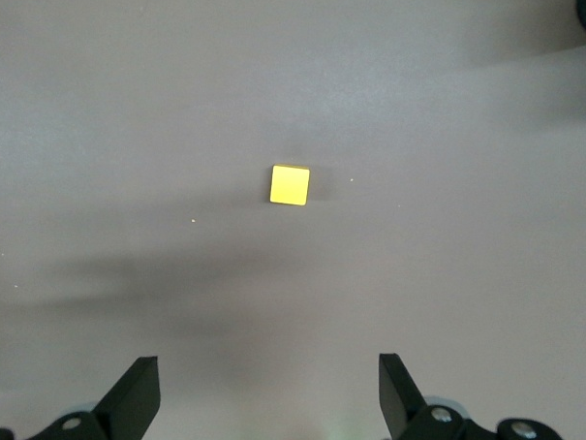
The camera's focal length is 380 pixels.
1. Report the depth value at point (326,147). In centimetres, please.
Somewhere near 54.6 centimetres.
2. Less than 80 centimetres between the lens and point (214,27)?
Yes
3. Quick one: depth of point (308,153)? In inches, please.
Close to 21.6 inches.
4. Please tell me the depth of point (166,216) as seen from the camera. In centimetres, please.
I'd say 57.3 centimetres.
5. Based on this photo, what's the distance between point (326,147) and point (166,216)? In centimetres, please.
Close to 26.4 centimetres.
